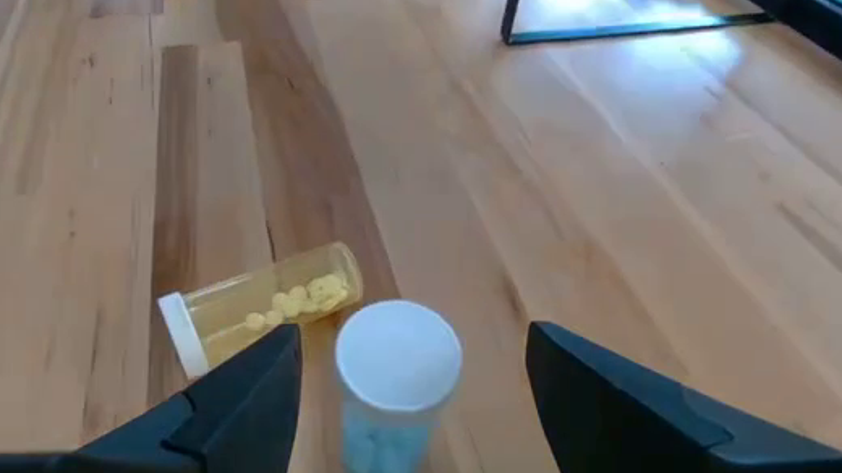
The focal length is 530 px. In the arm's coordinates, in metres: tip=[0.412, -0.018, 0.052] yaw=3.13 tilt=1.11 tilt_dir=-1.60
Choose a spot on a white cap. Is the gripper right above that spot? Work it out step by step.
White cap: at (400, 357)
Going straight down, the gripper lands at: (424, 343)
Error right in the image ~ -0.005 m
Error up in the image ~ -0.004 m
Image right, in the arm's axes = (cos(yaw), sin(yaw)) = (cos(3.13), sin(3.13)) = (-1.000, 0.012)
Image up, in the arm's axes = (-sin(yaw), cos(yaw)) = (-0.012, -1.000)
Move = error right * image right + error up * image up = -0.005 * (-1.000, 0.012) + (-0.004) * (-0.012, -1.000) = (0.005, 0.004) m
Goal = tip + move = (0.412, -0.018) + (0.005, 0.004) = (0.417, -0.014) m
Distance to move = sqrt(0.005**2 + 0.004**2) = 0.006 m
Lined up (within 0.02 m)? 0.006 < 0.02, so yes
